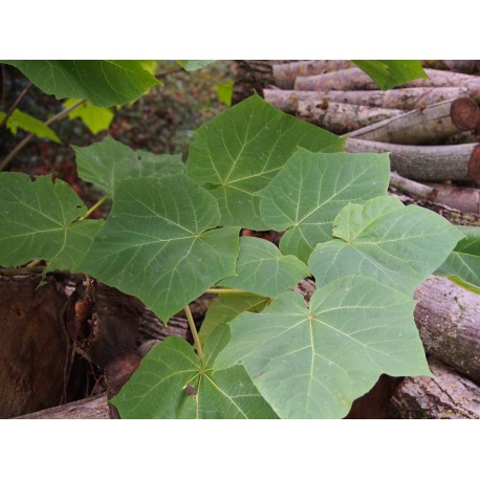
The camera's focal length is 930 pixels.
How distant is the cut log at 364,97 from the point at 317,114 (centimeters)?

Around 12.4 cm, point to point.

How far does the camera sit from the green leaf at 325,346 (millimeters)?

I'd estimate 978 mm.

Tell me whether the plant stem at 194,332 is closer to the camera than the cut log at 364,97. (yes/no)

yes

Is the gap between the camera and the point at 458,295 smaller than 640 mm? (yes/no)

no

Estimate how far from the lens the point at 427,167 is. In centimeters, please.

176.1 cm.

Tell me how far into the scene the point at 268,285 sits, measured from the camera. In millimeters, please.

About 1076 mm from the camera.

